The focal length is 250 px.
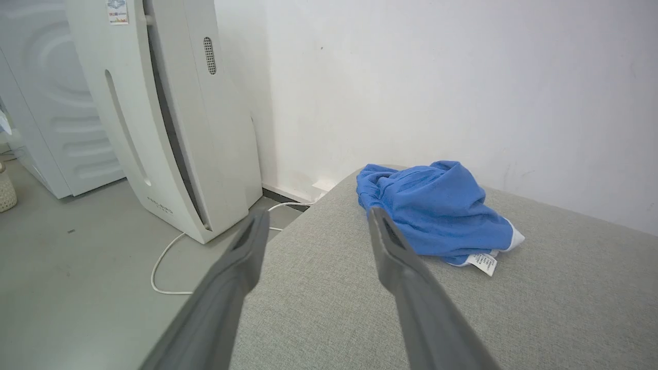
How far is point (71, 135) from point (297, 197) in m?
0.914

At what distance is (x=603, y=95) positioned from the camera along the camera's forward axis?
43.2 cm

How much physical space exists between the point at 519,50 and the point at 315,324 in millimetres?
587

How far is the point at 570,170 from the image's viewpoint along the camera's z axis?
50.6cm

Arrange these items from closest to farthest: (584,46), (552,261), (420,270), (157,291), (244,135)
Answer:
(420,270) < (552,261) < (584,46) < (157,291) < (244,135)

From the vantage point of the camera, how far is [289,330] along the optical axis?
24.4cm

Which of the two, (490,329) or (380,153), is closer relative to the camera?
(490,329)

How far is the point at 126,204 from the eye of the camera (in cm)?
106.8

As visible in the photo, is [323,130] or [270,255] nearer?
[270,255]

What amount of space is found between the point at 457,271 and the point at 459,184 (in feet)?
0.318

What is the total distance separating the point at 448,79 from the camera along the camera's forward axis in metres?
0.560

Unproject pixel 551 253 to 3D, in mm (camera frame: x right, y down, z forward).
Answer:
(272, 91, 298)

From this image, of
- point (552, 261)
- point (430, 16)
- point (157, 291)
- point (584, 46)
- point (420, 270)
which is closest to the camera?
point (420, 270)

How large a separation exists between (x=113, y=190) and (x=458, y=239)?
143.2cm

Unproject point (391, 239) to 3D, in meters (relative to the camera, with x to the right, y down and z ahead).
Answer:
(0.022, 0.021, 0.086)

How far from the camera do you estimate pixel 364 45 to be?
623 mm

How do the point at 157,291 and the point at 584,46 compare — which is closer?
the point at 584,46

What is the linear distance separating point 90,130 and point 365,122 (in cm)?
110.7

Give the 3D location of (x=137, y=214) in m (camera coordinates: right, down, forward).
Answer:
(-0.754, 0.146, 1.011)

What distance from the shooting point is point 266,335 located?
0.245 m

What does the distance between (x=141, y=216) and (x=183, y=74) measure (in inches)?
27.53

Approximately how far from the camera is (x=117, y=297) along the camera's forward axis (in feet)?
2.258

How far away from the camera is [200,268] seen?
30.53 inches
